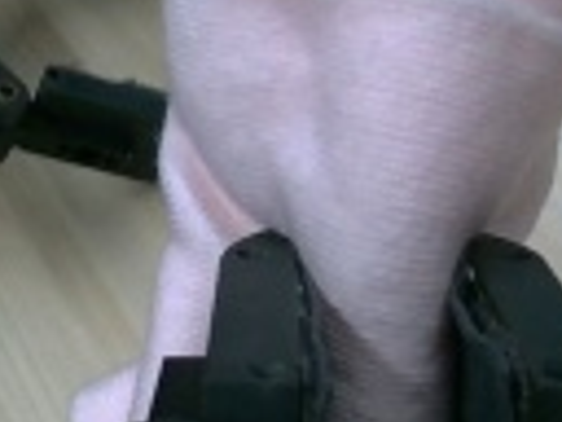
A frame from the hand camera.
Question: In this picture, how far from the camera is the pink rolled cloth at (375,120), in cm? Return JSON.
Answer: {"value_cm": 8.5}

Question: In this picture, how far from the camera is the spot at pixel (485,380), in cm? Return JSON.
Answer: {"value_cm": 7.9}

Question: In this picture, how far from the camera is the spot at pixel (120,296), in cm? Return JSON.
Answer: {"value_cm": 21.7}

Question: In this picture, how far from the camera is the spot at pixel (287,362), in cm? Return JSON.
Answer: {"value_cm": 7.3}

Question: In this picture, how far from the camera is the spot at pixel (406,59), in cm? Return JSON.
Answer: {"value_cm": 8.2}

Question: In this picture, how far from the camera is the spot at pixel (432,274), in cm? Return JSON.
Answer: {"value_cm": 8.9}

